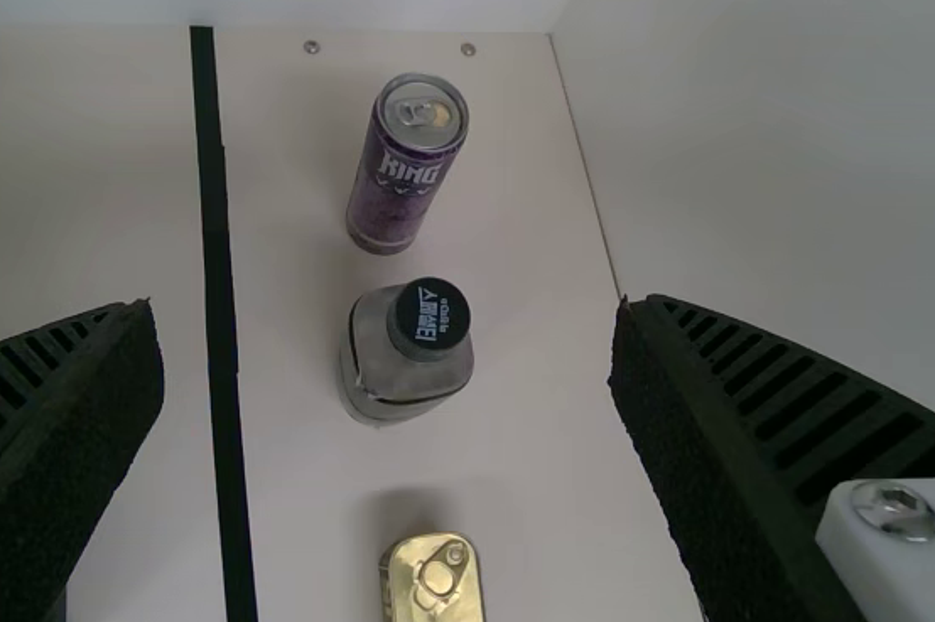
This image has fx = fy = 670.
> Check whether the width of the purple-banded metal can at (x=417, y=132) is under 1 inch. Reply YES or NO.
NO
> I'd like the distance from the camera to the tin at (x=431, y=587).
I'd say 39.1 centimeters.
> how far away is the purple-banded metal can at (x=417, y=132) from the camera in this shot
That's 37.8 centimeters.
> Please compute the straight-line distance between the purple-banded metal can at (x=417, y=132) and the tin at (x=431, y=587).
I'd say 26.7 centimeters.
